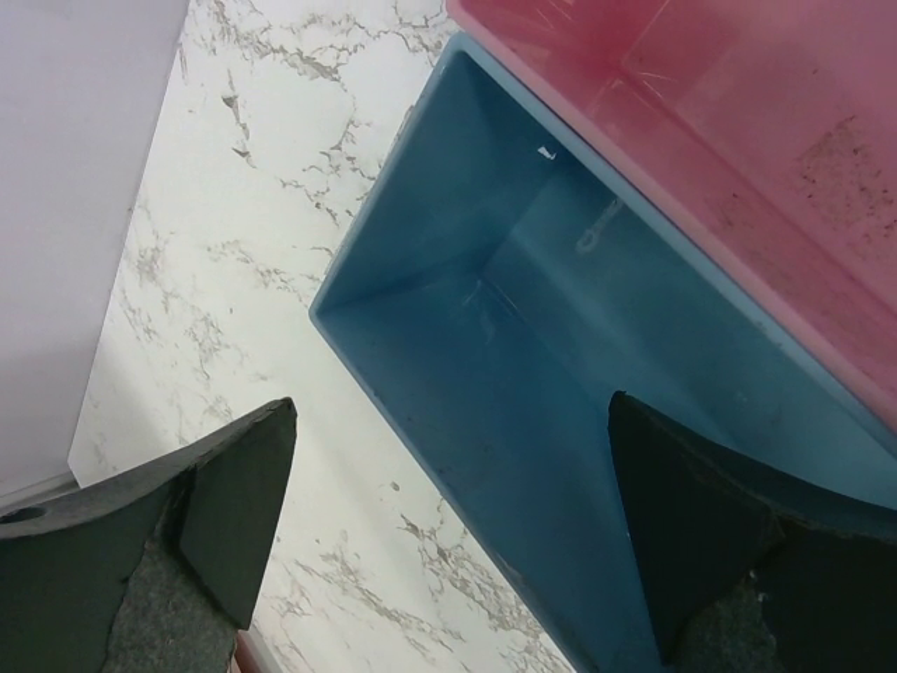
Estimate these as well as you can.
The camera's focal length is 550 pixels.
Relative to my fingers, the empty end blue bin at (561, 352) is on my right.
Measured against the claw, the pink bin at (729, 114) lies right.
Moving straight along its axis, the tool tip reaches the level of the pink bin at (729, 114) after forty-four millimetres.
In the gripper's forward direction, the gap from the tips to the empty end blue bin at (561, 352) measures twenty-seven millimetres.
